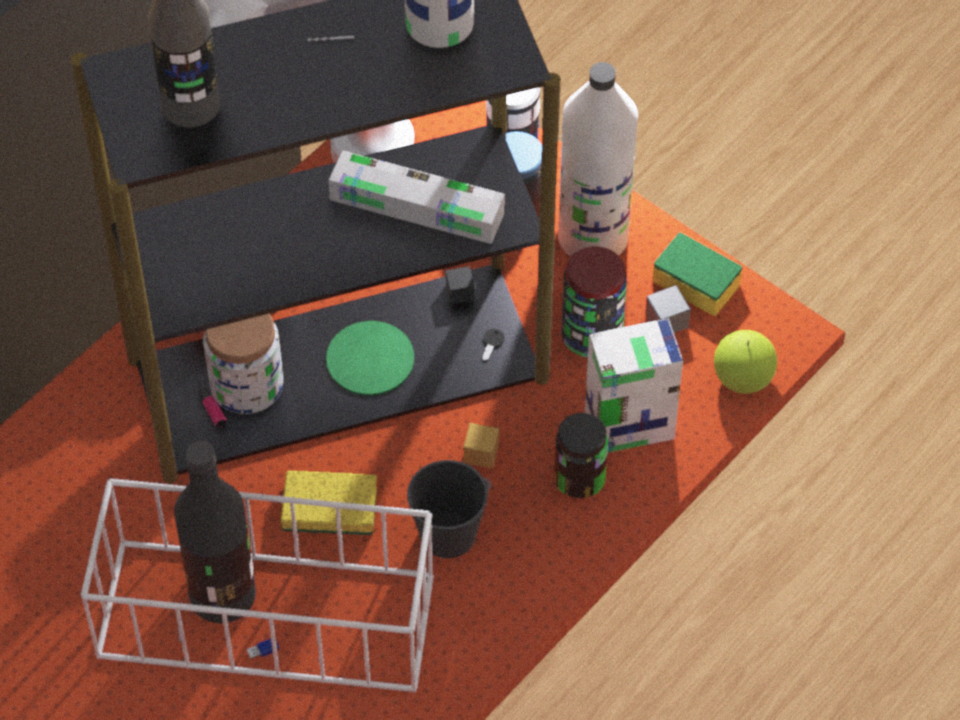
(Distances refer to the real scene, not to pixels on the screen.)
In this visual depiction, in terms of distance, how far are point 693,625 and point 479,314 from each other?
895 mm

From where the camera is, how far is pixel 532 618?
3.089 meters

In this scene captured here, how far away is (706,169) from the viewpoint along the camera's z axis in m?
4.497

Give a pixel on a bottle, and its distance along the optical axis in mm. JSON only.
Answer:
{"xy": [597, 164], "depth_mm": 3204}

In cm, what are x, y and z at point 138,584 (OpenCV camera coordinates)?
(-38.8, 25.5, 311.3)

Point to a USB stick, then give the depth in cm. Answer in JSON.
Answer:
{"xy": [262, 649], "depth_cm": 305.6}

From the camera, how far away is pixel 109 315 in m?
3.846

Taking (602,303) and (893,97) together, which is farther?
(893,97)

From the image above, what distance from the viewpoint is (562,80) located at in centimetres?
460.4

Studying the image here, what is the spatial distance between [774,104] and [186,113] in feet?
6.525

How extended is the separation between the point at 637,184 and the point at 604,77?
4.451 feet

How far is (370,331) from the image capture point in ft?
10.805

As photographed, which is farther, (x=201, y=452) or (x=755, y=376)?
(x=755, y=376)

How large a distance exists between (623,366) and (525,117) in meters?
0.433

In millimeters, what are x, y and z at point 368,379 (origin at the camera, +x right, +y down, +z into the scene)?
(-133, 23, 3254)

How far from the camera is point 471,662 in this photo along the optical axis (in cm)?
305.7

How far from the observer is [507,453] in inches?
126.45

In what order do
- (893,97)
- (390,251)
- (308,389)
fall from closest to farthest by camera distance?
(390,251), (308,389), (893,97)

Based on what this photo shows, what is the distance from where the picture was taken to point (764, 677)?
156.46 inches
